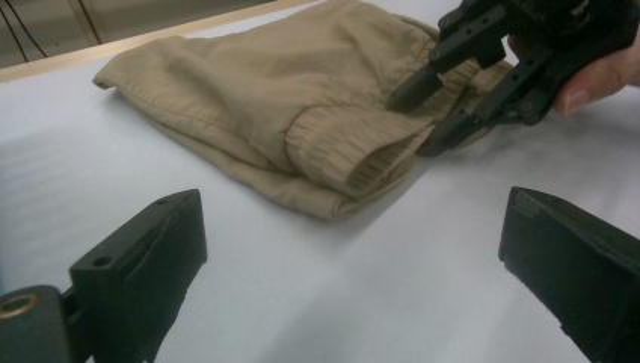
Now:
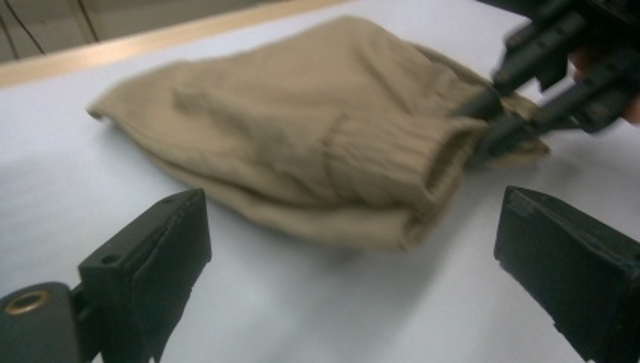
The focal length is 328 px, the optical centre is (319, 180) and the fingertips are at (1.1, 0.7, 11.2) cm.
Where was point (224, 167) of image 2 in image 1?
[208, 133]
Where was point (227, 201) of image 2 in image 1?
[210, 158]
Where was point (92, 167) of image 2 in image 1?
[98, 128]
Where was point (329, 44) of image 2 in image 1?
[314, 22]
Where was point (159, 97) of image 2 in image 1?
[155, 66]
